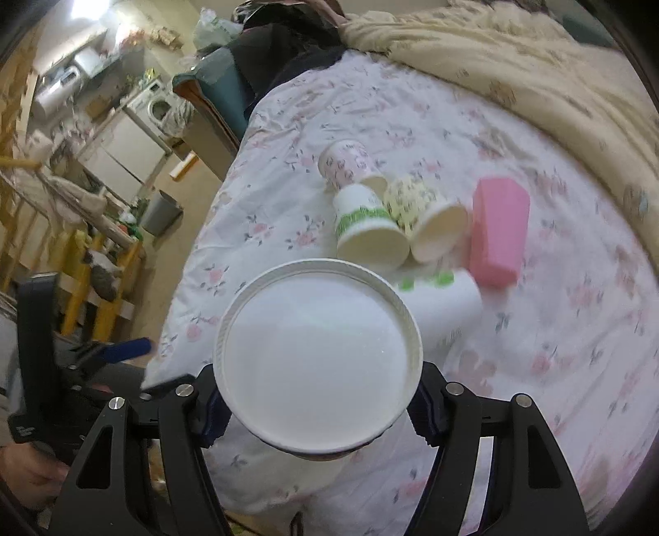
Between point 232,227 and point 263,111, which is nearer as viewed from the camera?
point 232,227

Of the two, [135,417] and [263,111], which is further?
[263,111]

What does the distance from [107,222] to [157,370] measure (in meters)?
1.36

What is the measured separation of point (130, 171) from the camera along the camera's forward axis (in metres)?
1.77

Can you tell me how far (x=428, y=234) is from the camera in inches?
8.45

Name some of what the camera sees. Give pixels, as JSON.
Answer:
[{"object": "bed", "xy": [536, 330]}]

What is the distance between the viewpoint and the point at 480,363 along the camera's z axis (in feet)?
0.60

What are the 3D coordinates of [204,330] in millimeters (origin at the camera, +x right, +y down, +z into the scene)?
(-138, 67, 280)

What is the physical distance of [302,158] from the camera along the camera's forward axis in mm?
373

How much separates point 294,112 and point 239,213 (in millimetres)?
281

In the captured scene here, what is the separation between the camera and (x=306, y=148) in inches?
14.90

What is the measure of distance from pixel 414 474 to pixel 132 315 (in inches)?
62.72

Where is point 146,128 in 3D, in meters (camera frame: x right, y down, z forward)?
(-1.735, -1.461, 1.791)

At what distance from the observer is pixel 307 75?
1.774 ft

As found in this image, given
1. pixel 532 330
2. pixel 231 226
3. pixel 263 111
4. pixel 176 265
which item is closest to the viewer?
pixel 532 330

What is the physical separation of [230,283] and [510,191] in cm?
33.5

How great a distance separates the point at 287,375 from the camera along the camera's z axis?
75 millimetres

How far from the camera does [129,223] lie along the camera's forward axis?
161.2 cm
